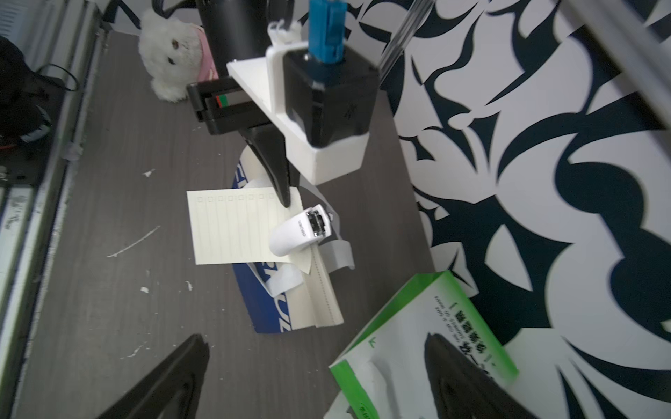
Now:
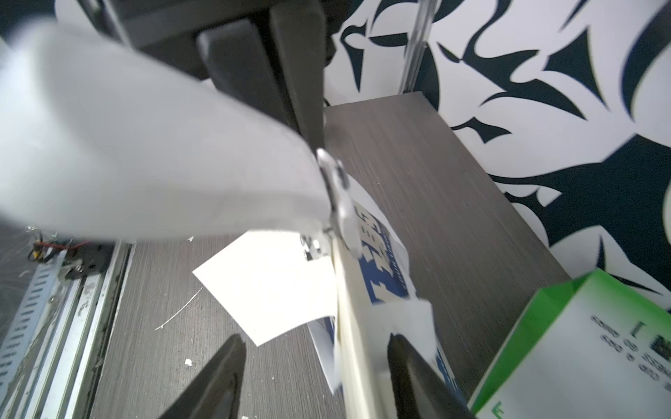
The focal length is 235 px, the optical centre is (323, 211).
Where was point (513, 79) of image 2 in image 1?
[449, 122]
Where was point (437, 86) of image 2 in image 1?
[399, 94]
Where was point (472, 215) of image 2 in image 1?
[393, 213]
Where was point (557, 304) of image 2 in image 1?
[422, 285]
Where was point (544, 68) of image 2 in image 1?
[469, 125]
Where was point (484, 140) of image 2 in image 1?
[418, 158]
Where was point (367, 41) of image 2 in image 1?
[356, 24]
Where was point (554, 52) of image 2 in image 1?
[477, 117]
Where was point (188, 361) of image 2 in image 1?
[144, 289]
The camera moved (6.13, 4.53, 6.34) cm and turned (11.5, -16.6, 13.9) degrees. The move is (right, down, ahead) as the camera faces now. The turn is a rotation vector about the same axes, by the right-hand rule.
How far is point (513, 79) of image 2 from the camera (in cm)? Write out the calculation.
Same point in image 1: (449, 122)
Lens distortion: small, but non-square pixels can throw off triangulation
Depth by eye ≈ 41.7 cm
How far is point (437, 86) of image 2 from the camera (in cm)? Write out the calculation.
Same point in image 1: (399, 94)
Lens distortion: small, but non-square pixels can throw off triangulation
Depth by eye ≈ 59.5 cm
